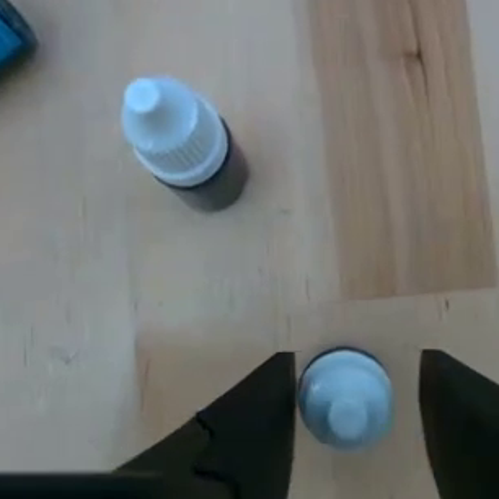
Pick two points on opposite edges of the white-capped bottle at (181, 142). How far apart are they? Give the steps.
Physical size ≈ 1.7 cm
Endpoints: (152, 173), (215, 109)
Size in the image = √((215 − 152)² + (173 − 109)²) = 90 px
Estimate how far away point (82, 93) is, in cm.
13.4
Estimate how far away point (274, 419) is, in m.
0.079
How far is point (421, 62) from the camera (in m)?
0.130
